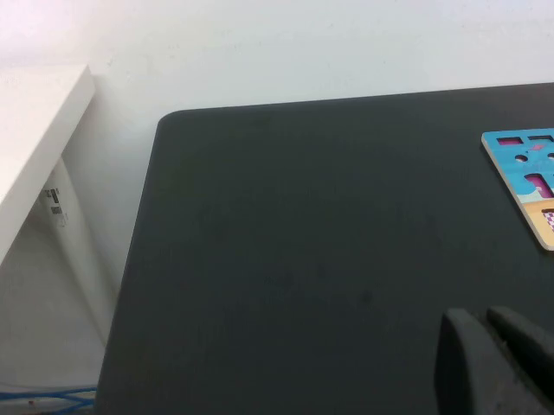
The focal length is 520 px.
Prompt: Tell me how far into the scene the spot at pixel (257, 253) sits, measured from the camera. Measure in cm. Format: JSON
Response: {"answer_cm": 44.9}

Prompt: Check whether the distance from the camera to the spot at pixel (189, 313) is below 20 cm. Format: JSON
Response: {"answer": false}

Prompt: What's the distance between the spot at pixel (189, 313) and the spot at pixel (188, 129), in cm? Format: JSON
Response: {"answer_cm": 28.5}

